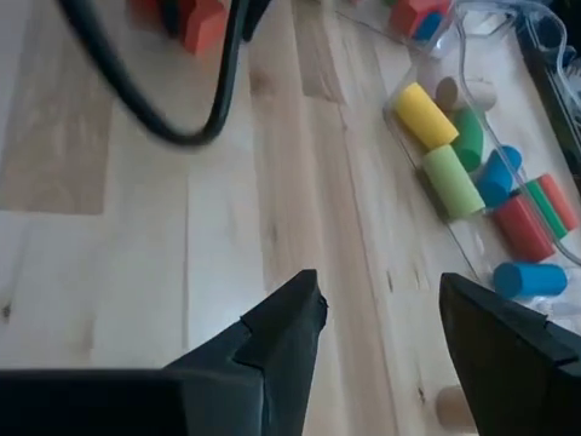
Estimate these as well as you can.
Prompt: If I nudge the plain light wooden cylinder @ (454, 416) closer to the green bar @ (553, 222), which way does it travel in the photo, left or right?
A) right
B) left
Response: A

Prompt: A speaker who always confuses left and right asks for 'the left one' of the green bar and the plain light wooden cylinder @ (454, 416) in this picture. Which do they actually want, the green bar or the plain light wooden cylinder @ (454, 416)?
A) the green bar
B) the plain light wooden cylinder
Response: A

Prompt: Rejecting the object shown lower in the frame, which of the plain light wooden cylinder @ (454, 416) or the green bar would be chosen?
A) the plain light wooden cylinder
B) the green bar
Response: B

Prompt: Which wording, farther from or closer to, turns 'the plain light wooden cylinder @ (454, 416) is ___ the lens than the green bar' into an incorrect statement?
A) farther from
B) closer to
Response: A

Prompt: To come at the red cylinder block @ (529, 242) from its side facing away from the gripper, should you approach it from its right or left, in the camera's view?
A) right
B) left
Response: A

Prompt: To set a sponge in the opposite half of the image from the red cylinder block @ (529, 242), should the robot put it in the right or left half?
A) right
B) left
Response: B

